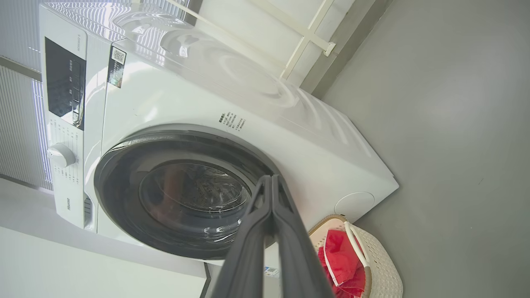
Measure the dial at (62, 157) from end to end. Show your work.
True span ~ 5.4 cm
Edge pixels: (55, 143), (67, 166)
Span in pixels = sqrt((67 - 55)**2 + (166 - 143)**2) = 26 px
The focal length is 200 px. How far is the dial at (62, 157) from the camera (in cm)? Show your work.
Distance from the camera = focal length * true span / span in pixels = 200 * 5.4 / 26 = 41.5 cm
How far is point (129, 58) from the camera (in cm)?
33.2
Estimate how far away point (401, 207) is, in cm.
52.0
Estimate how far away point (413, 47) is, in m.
0.68
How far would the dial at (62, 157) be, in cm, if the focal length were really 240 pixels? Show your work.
Distance from the camera = focal length * true span / span in pixels = 240 * 5.4 / 26 = 49.8 cm
